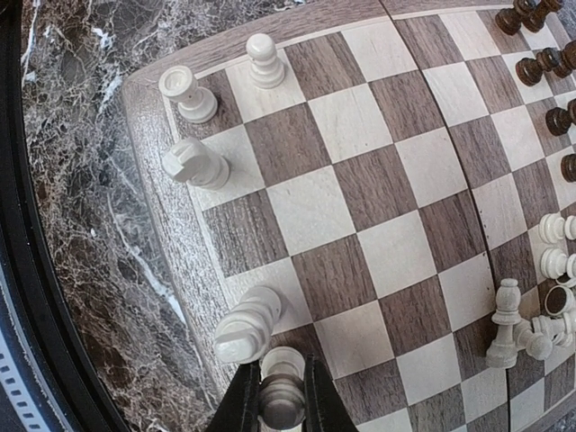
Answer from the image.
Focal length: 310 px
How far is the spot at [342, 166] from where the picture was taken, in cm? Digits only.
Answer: 12.8
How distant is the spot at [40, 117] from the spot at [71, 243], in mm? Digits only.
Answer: 96
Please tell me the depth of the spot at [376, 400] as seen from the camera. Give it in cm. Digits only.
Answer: 12.4
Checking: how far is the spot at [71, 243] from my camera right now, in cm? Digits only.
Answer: 16.1
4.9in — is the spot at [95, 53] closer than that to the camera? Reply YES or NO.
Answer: NO
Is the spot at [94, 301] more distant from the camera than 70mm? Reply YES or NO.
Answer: YES
